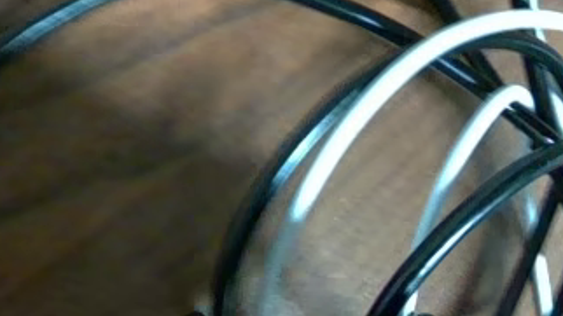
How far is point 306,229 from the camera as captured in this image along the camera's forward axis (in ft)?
0.421

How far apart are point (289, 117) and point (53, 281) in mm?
58

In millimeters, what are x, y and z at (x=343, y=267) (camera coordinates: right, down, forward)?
(14, 25, 132)

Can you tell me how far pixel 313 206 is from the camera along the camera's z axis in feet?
0.424

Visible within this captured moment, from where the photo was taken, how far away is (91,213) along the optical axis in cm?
10.9

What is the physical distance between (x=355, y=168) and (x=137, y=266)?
54 mm

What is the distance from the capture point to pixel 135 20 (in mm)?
115

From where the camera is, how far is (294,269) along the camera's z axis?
0.126 m

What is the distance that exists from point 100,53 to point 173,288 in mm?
48

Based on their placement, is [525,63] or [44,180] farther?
[525,63]

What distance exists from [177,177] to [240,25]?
0.118ft

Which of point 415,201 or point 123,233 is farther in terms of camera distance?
point 415,201

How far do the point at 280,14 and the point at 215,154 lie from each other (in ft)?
0.118

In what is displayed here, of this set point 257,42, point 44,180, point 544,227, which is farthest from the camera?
point 544,227

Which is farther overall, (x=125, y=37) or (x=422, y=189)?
(x=422, y=189)

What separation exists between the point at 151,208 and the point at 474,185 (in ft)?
0.282

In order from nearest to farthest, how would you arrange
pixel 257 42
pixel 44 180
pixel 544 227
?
pixel 44 180 < pixel 257 42 < pixel 544 227

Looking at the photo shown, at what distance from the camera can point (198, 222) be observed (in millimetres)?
118

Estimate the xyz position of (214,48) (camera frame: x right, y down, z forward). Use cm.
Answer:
(-1.4, -2.4, 12.2)

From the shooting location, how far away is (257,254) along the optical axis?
12.3 centimetres

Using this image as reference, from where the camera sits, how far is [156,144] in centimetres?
11.5

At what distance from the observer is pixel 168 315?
0.114 m

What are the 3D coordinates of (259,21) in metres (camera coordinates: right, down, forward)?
(-0.005, -0.031, 0.127)
